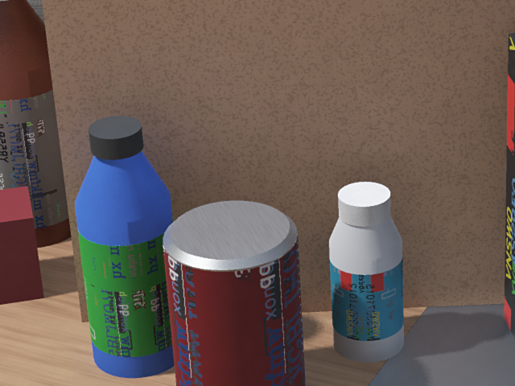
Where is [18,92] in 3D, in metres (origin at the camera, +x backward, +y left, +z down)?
(-1.081, 0.154, -0.065)

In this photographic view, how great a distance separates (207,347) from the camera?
0.913 meters

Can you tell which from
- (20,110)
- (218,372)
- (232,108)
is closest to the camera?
(218,372)

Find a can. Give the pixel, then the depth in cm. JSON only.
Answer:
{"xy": [235, 296], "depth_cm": 89.4}

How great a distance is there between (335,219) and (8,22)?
0.250 metres

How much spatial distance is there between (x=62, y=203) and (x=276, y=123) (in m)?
0.211

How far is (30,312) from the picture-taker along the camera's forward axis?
106.2 cm

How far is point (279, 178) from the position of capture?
0.999m

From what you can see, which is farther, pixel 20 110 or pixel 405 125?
pixel 20 110

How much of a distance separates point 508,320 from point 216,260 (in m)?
0.218

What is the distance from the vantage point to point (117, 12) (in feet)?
3.117

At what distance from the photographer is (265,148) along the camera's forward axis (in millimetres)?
990

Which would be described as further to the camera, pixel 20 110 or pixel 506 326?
pixel 20 110

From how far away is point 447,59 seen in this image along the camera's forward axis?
0.962 metres

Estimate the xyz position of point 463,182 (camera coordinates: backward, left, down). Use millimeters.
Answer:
(-1000, -123, -6)

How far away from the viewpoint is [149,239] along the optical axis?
0.951 metres

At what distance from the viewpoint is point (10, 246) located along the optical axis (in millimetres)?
1054

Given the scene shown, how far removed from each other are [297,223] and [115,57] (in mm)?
152
